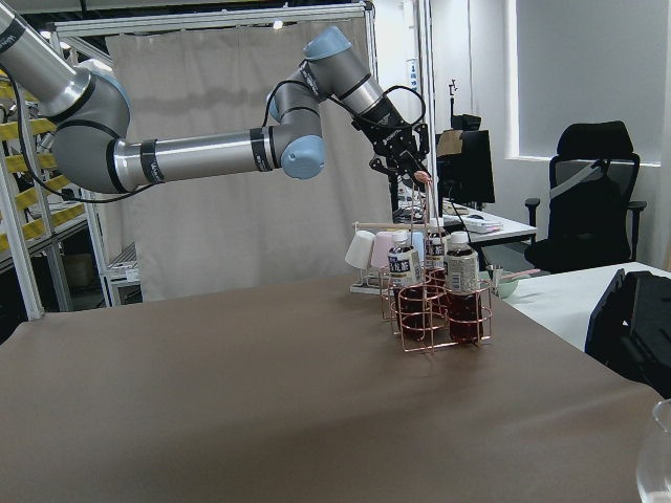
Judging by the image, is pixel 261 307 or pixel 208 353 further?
pixel 261 307

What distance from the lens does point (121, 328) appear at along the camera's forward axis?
1.208 m

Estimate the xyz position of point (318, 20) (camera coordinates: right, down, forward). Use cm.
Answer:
(-7.1, -88.3, 186.4)

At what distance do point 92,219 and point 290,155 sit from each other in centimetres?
139.4

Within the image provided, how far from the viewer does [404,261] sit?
1.021 metres

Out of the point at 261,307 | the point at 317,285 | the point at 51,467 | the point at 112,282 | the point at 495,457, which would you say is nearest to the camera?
the point at 495,457

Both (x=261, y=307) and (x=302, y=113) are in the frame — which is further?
(x=261, y=307)

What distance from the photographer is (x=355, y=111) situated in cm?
95.1

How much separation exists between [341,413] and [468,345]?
31.6cm

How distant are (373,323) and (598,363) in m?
0.452

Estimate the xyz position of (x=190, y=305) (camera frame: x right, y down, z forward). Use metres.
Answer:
(-0.402, 0.153, 1.330)

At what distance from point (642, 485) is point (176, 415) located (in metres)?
0.660

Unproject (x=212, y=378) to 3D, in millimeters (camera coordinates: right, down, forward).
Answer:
(-232, 241, 905)

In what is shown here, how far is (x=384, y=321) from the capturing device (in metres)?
1.095

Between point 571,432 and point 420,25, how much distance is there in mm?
1087

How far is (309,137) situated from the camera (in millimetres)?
806

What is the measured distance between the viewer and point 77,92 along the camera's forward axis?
0.776m

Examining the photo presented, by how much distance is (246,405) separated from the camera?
807 mm

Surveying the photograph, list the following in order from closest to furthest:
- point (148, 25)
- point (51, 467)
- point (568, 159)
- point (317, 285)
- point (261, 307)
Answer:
point (51, 467) → point (261, 307) → point (317, 285) → point (148, 25) → point (568, 159)

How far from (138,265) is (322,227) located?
0.761m

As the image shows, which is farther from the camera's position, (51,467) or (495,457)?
(51,467)

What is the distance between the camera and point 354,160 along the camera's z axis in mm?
2021

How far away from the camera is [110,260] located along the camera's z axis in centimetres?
209.5
